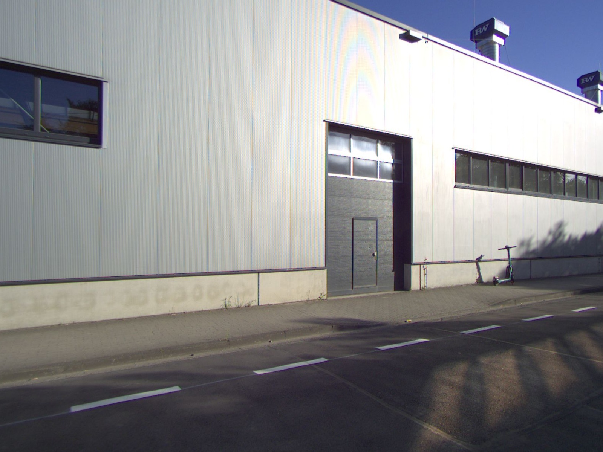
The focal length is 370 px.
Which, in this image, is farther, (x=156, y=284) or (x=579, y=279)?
(x=579, y=279)

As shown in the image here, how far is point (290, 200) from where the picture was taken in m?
8.70

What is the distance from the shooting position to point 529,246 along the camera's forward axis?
14461mm

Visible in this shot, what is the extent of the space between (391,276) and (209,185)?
5.99m

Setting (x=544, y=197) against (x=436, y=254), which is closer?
(x=436, y=254)

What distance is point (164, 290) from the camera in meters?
7.05

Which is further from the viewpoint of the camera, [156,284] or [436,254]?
[436,254]

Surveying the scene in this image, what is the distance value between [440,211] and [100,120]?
9492mm

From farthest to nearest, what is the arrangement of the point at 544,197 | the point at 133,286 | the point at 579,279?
1. the point at 544,197
2. the point at 579,279
3. the point at 133,286

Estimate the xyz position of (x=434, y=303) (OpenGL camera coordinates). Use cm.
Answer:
(314, -178, -896)

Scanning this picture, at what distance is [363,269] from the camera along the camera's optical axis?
33.5 ft

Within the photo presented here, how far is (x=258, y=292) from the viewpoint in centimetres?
820

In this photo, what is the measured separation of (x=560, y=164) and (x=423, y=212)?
872 centimetres

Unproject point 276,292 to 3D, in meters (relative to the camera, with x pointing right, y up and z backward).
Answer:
(-0.58, -1.47, -8.46)

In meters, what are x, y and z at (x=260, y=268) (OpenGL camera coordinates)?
(-0.90, -0.90, -8.16)

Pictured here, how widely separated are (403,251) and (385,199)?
5.10 ft

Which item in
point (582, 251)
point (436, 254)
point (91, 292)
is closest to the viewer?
point (91, 292)

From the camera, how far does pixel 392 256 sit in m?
10.9

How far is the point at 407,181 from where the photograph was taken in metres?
10.9

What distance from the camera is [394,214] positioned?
11.0 meters

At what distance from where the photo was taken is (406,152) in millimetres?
10950

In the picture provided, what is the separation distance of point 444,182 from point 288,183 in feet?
18.5

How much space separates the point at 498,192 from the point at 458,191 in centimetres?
230
